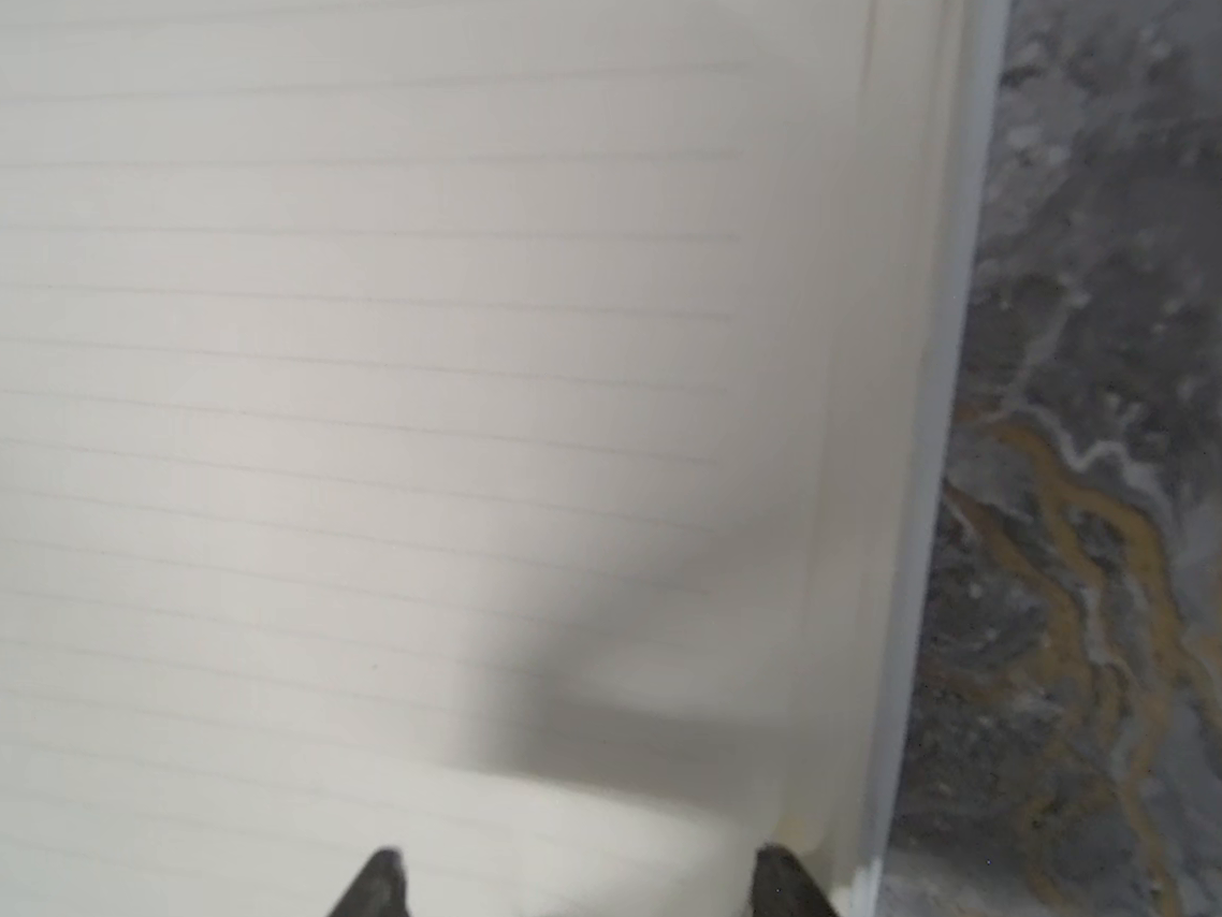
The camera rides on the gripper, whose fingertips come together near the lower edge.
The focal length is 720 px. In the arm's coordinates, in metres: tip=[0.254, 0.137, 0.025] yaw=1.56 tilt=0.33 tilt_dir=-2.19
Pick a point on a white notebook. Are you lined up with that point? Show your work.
White notebook: at (361, 233)
Where the gripper would land: (624, 795)
Error right in the picture ≈ -0.033 m
Error up in the picture ≈ 0.078 m
Picture right, in the arm's axes = (cos(yaw), sin(yaw)) = (cos(1.56), sin(1.56)) = (0.011, 1.000)
Picture up, in the arm's axes = (-sin(yaw), cos(yaw)) = (-1.000, 0.011)
Move = error right × picture right + error up × picture up = -0.033 × (0.011, 1.000) + 0.078 × (-1.000, 0.011) = (-0.078, -0.032) m
Target = tip + move = (0.254, 0.137) + (-0.078, -0.032) = (0.176, 0.105) m
Distance to move = √((-0.078)² + (-0.032)²) = 0.084 m
Lined up (within 0.02 m)? 0.084 ≥ 0.02, so no
